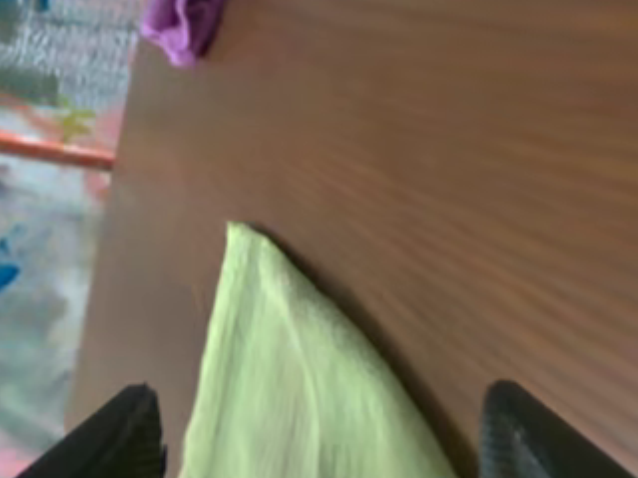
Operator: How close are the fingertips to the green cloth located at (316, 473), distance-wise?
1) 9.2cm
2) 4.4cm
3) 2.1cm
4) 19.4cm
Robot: 4
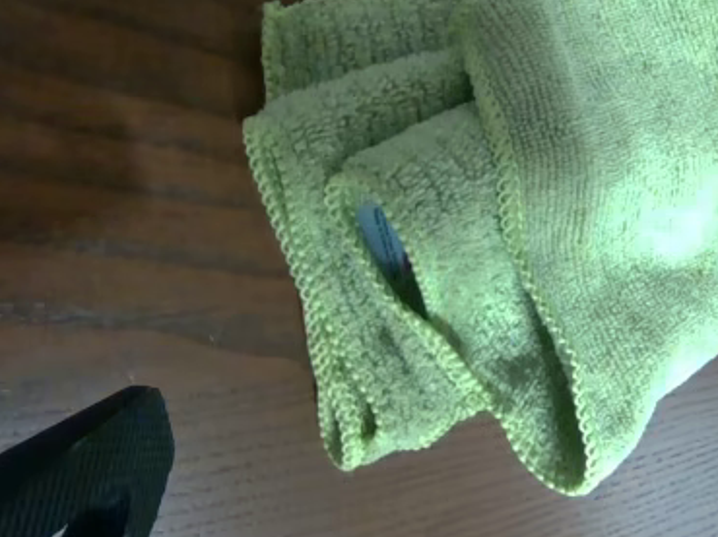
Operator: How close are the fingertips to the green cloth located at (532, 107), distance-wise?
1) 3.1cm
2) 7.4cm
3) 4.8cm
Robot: 2
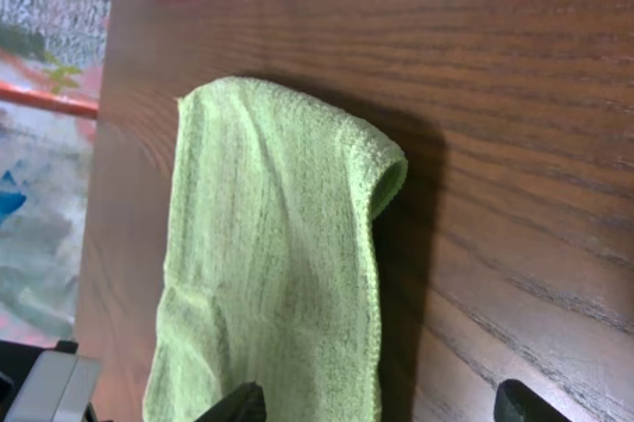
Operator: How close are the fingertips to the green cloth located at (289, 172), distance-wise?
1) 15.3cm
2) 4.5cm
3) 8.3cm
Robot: 1
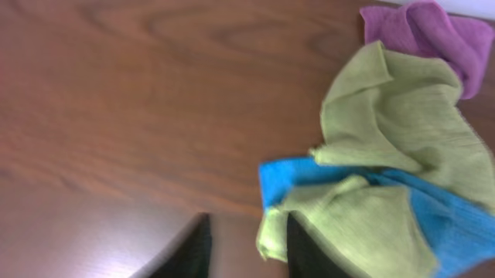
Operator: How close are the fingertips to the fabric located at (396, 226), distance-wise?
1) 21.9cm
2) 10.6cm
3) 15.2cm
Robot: 1
